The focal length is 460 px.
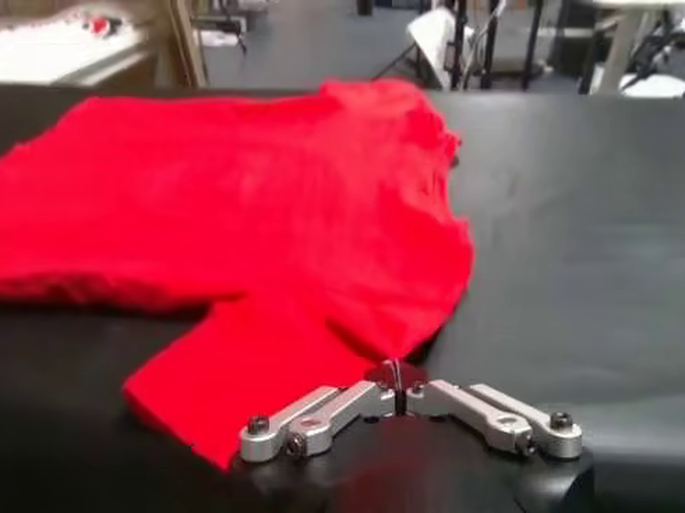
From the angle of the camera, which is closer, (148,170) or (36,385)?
(36,385)

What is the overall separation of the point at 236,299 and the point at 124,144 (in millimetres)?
324

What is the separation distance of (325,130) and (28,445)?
0.413 m

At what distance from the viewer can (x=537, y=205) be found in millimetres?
422

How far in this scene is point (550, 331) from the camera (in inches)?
11.71

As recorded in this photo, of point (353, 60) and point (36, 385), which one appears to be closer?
point (36, 385)

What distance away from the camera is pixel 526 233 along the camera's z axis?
38.8cm

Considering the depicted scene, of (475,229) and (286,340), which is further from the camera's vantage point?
(475,229)

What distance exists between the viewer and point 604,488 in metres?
0.219

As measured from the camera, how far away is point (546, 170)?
1.554 ft

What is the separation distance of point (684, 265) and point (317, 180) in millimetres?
321

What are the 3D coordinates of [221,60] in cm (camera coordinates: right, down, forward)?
(-102.4, -166.3, 398.9)

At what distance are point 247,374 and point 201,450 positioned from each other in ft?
0.158

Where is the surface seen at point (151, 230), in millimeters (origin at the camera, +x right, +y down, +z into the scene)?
(-158, -21, 392)

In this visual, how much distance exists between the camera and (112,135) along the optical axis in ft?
1.843

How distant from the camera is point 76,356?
12.10 inches

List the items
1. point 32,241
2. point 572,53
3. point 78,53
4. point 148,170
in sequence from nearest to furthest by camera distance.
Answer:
point 32,241 → point 148,170 → point 78,53 → point 572,53

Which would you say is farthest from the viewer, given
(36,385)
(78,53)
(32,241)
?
(78,53)

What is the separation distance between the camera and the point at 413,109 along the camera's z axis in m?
0.578

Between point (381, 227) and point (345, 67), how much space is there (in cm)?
367.8

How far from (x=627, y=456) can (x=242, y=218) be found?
324 millimetres

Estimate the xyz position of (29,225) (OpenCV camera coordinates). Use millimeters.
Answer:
(-265, -27, 407)

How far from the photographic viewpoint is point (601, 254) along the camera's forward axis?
0.360m
